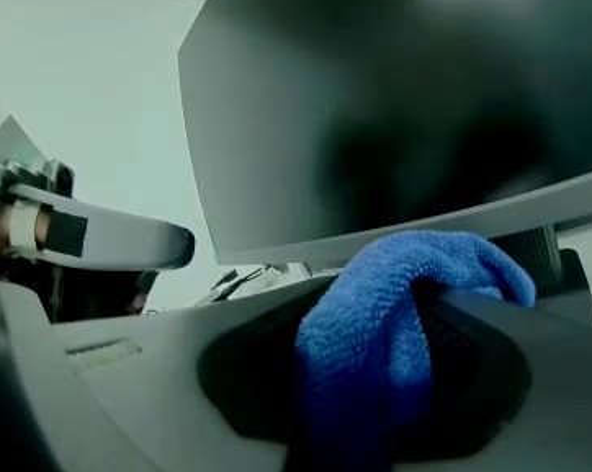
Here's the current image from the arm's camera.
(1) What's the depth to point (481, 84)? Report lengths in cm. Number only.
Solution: 7.4
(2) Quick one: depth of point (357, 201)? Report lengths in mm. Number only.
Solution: 151
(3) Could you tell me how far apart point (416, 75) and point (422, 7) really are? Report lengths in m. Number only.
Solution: 0.038
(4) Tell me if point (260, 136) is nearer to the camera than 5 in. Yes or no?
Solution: no
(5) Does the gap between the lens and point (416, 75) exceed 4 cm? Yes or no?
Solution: yes
